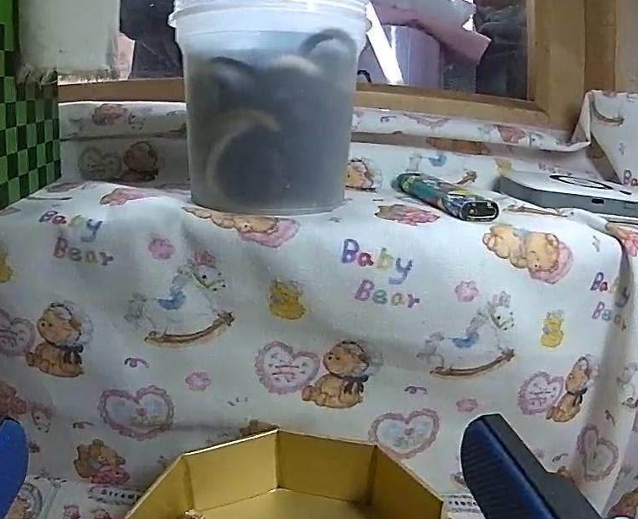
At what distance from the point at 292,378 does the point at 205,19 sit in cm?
16.5

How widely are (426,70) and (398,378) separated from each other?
0.921ft

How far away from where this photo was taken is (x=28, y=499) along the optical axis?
0.21 meters

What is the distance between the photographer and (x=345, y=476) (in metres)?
0.24

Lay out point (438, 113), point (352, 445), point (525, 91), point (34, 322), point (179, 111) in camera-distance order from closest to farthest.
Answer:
point (34, 322), point (352, 445), point (179, 111), point (438, 113), point (525, 91)

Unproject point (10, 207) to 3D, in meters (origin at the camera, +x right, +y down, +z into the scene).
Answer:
(-0.149, -0.026, 0.220)

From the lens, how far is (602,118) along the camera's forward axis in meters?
0.32

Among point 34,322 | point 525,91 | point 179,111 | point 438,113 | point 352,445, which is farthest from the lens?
point 525,91

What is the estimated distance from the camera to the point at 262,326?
22.5 cm

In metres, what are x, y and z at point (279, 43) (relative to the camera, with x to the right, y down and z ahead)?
(-0.015, -0.091, 0.205)

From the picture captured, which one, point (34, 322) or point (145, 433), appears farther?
point (145, 433)

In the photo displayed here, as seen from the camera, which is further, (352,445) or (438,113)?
(438,113)

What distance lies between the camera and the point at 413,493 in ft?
0.67

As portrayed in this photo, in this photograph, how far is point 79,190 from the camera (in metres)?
0.26

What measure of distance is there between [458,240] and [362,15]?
110 mm

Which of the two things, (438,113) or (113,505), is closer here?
(113,505)

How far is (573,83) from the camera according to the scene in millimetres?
370

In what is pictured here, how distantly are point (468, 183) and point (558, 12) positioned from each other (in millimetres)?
185

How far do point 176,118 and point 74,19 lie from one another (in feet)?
0.32

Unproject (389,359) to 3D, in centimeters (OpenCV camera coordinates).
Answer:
(3.3, 4.5, 23.4)

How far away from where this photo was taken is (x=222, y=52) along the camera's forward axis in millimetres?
207

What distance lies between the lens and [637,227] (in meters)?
0.26

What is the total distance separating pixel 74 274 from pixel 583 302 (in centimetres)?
24.2
